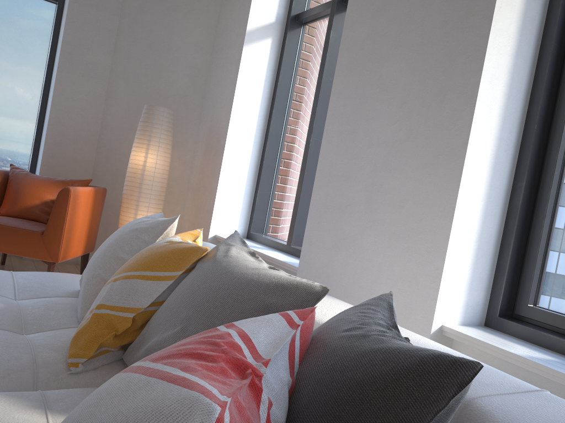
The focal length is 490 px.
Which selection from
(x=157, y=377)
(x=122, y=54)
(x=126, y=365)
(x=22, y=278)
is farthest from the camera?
(x=122, y=54)

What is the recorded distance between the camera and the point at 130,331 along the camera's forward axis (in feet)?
4.70

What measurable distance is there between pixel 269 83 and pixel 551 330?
2.83 metres

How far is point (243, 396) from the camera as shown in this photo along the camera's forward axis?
54 centimetres

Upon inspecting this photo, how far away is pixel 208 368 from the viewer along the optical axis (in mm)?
555

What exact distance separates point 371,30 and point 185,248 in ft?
5.67

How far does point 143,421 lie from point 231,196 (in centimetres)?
357

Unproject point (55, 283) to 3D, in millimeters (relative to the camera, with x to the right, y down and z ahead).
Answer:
(-1004, 318, 2163)

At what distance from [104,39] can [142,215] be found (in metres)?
1.82

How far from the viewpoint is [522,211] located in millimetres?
2116

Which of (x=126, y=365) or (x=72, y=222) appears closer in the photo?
(x=126, y=365)

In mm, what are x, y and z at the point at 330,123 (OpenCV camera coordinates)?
(270, -500, 2764)

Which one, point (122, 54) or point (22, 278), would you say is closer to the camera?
point (22, 278)

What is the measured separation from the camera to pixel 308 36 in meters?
3.97

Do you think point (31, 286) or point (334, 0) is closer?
point (31, 286)

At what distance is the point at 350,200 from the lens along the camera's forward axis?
252 cm

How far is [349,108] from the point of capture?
264 centimetres

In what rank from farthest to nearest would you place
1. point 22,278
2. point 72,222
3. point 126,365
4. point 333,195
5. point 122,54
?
1. point 122,54
2. point 72,222
3. point 333,195
4. point 22,278
5. point 126,365

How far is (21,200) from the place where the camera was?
3681 millimetres

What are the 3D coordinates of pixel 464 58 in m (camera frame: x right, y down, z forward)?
(0.76, -0.64, 2.04)

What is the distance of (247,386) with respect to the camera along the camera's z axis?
0.58 m

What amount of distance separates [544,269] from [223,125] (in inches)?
105

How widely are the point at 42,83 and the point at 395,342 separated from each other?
5.02 m
